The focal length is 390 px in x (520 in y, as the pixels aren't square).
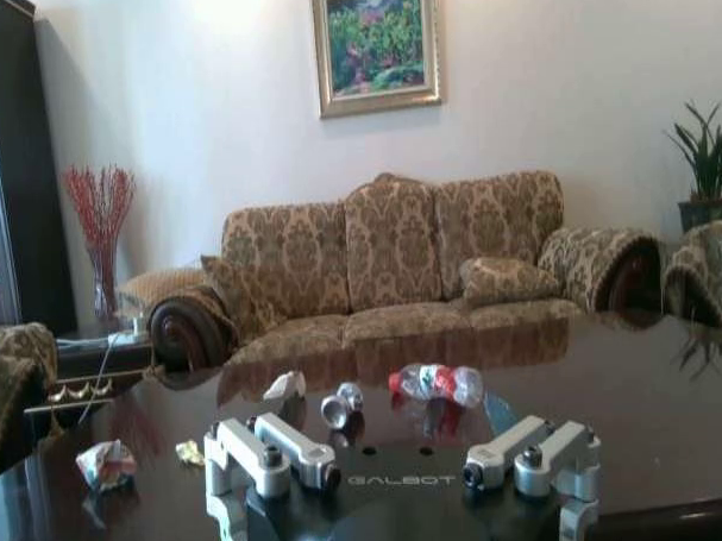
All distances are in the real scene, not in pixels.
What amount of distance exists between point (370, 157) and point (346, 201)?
34.5 centimetres

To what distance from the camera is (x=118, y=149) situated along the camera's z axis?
8.532 ft

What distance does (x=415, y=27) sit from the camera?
2468 millimetres

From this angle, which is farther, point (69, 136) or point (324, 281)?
point (69, 136)

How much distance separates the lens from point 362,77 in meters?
2.508

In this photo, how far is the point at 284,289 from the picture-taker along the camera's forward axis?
7.365 feet

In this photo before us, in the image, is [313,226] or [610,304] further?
[313,226]

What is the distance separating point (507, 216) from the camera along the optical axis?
2.198m

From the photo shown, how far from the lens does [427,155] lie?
2528 millimetres

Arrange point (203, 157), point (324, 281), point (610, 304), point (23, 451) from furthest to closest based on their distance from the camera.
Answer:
point (203, 157)
point (324, 281)
point (610, 304)
point (23, 451)

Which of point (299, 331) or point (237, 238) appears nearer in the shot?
point (299, 331)

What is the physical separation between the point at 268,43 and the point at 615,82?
2250 mm

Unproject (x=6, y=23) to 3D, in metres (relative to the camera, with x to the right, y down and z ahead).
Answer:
(-2.097, -1.097, 2.340)

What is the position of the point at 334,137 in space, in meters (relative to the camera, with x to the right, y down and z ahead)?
(-0.171, -0.654, 2.548)

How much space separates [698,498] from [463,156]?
221.8 cm

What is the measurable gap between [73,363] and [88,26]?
68.67 inches

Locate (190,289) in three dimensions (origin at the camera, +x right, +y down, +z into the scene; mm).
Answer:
(-789, 67, 1804)

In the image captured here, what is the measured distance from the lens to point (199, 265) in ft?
8.435

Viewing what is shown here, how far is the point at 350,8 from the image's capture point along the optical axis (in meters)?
2.471

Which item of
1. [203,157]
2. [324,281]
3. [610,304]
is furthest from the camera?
[203,157]

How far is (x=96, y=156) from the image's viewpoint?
8.557ft

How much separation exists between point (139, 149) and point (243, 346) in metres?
1.503

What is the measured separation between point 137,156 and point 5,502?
2297 millimetres
